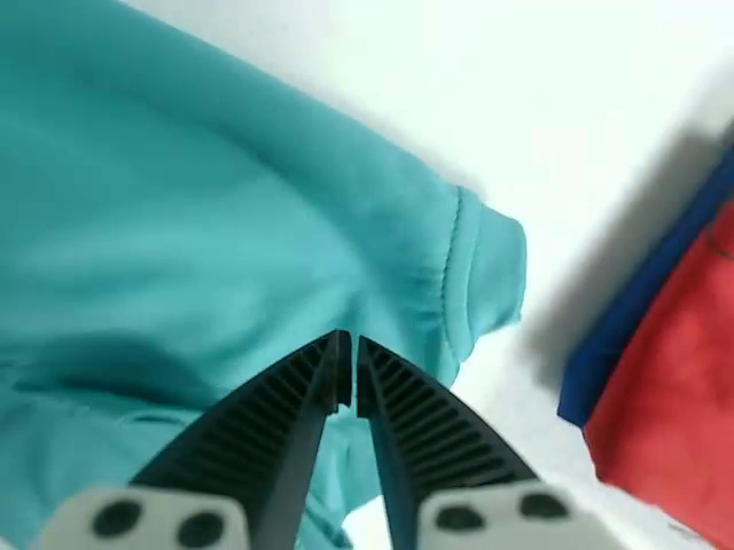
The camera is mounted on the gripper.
Q1. Please tell me the depth of the red shirt at pixel (677, 390) as seen from the camera. Answer in millimeters.
A1. approximately 162 millimeters

Q2. Please tell me the depth of the spot at pixel (293, 434) as seen from the camera. Answer in millimeters.
A2. approximately 95 millimeters

Q3. Please tell me the depth of the spot at pixel (188, 461) as seen from the camera. Answer in millimeters.
A3. approximately 86 millimeters

Q4. Please tell me the depth of the spot at pixel (451, 406) as seen from the camera. Answer in millimeters.
A4. approximately 102 millimeters

Q5. Please tell me the depth of the spot at pixel (594, 503) as seen from the camera. Answer in millimeters.
A5. approximately 215 millimeters

Q6. Please tell me the depth of the spot at pixel (416, 139) as seen from the camera. Answer in millimeters.
A6. approximately 183 millimeters

Q7. Give the depth of the spot at pixel (608, 167) relative to the camera. Answer in millimeters.
A7. approximately 188 millimeters

